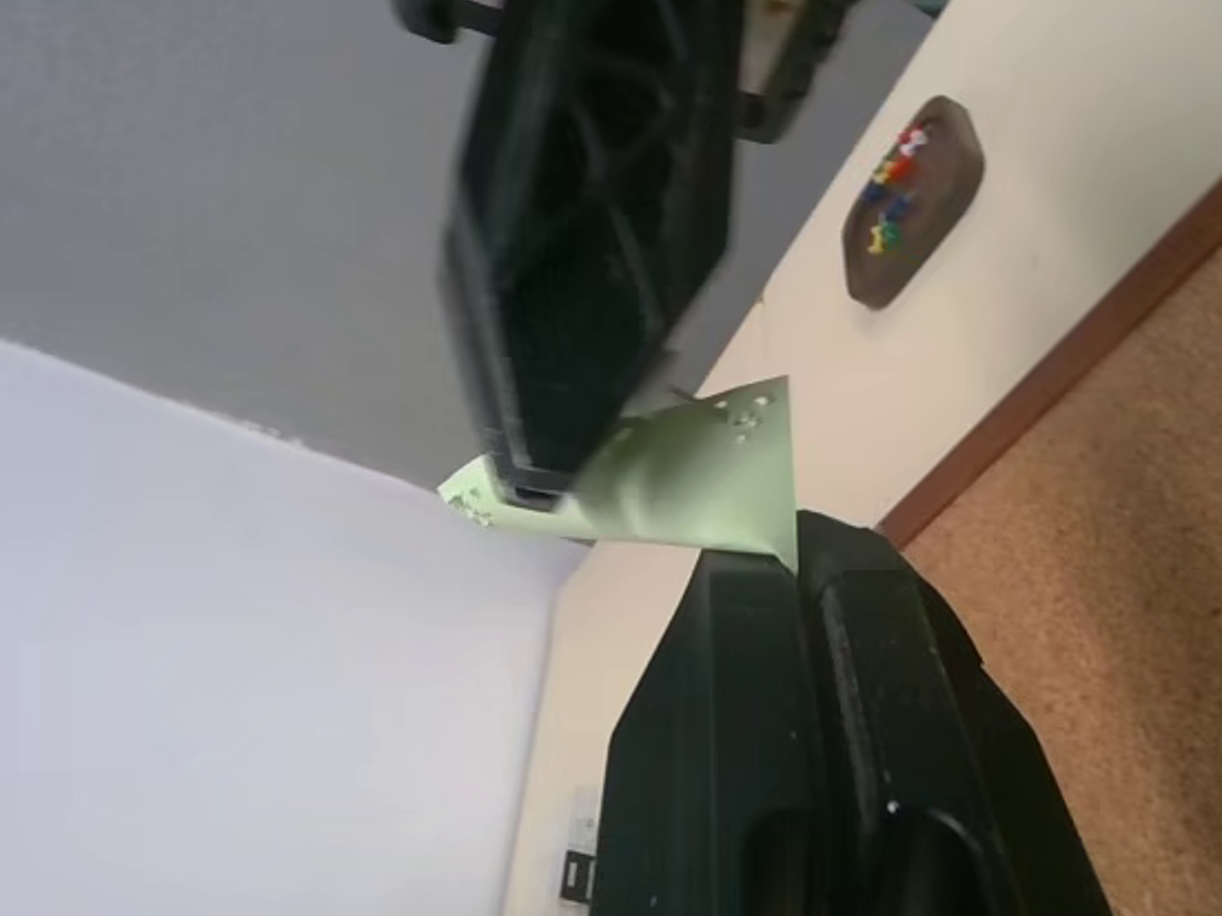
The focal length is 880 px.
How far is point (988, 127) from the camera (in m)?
0.389
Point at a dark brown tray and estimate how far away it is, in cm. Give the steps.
Location: (948, 165)
Edge pixels: (850, 293), (968, 121)
Size in pixels = √((968 − 850)² + (293 − 121)²) = 209 px
Actual size ≈ 9.4 cm
Distance = focal length × actual size / size in pixels = 880 × 9.4 / 209 = 39.6 cm
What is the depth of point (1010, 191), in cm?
35.2
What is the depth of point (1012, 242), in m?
0.335
